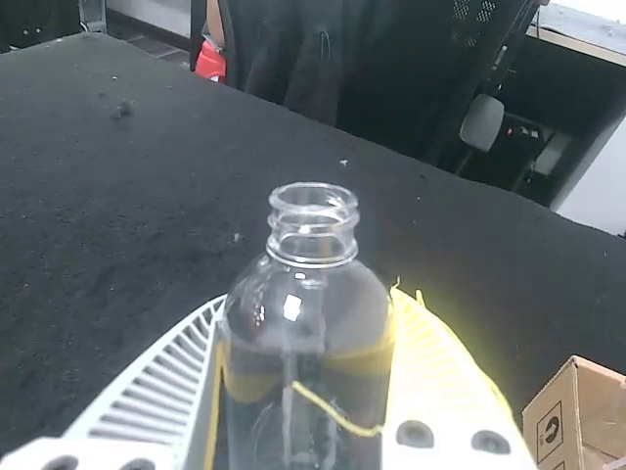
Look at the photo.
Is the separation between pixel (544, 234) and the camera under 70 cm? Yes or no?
yes
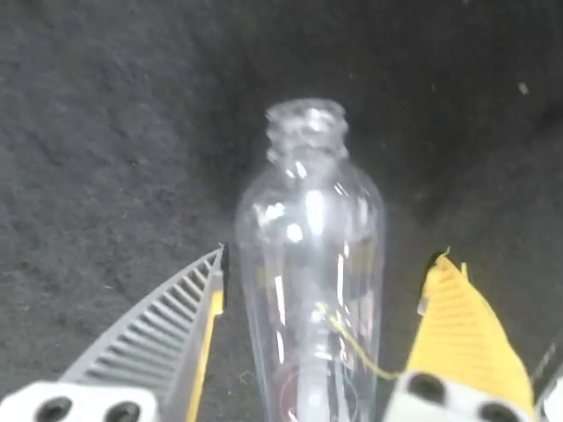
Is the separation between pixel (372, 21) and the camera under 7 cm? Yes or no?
no
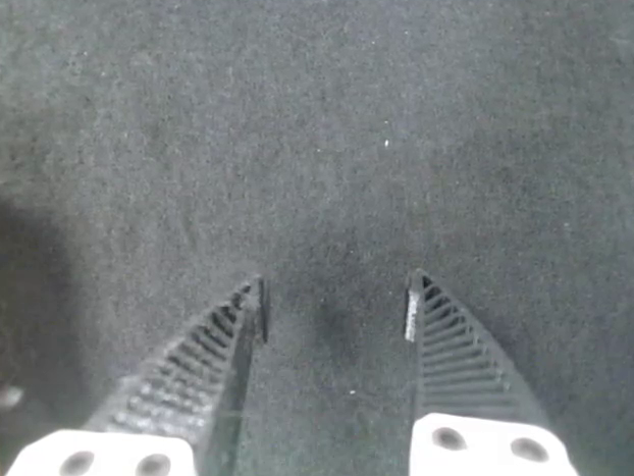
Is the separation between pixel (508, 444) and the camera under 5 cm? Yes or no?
no
